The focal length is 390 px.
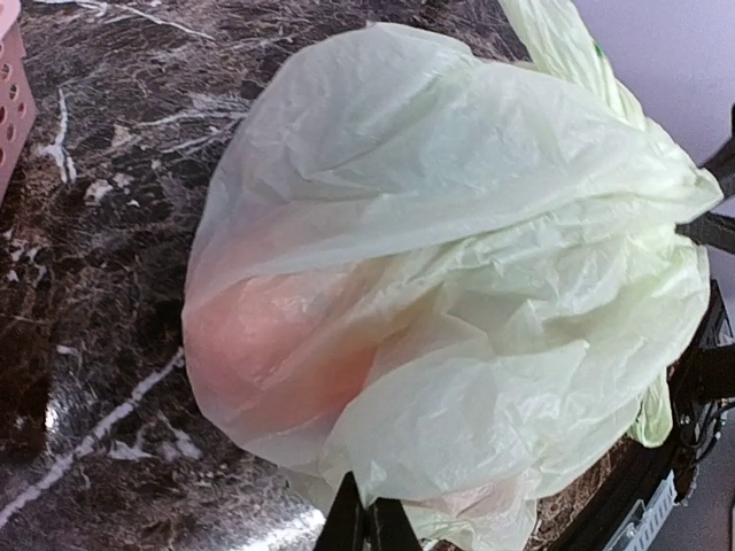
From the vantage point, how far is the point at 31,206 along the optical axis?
0.508ft

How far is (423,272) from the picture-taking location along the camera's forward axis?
0.106 m

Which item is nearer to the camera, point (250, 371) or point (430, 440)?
point (430, 440)

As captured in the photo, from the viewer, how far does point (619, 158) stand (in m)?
0.099

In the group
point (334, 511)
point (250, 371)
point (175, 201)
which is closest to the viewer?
point (334, 511)

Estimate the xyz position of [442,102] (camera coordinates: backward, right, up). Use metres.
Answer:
(-0.106, 0.025, 0.051)

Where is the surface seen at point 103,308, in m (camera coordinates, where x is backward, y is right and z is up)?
(-0.160, -0.120, -0.015)

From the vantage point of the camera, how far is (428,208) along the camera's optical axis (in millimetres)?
104

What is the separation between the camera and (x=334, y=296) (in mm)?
112

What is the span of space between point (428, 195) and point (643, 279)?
0.078m

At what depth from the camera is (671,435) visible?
0.296 meters

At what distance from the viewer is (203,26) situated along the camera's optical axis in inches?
8.71

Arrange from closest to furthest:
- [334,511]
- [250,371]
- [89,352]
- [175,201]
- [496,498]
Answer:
[334,511]
[496,498]
[250,371]
[89,352]
[175,201]

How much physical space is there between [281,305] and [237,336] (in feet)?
0.064

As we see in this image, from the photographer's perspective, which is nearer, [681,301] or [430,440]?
[430,440]

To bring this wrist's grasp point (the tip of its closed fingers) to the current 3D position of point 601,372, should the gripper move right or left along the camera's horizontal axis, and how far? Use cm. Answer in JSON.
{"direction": "right", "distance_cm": 6.7}

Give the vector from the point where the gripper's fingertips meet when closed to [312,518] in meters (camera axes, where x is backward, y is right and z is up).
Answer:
(-0.077, -0.024, -0.065)

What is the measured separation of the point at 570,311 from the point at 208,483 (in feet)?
0.542

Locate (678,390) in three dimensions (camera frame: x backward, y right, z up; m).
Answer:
(-0.312, 0.344, -0.122)

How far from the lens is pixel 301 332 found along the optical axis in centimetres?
11.5

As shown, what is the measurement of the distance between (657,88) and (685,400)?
44.1 centimetres

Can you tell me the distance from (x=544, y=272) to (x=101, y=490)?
0.200m

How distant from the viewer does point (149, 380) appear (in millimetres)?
160

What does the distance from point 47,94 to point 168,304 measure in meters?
0.158

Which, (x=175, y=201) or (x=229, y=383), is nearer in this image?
(x=229, y=383)

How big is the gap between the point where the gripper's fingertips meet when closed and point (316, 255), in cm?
6.3

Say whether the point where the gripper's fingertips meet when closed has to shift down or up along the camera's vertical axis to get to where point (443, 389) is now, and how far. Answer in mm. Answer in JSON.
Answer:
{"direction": "up", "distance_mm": 30}
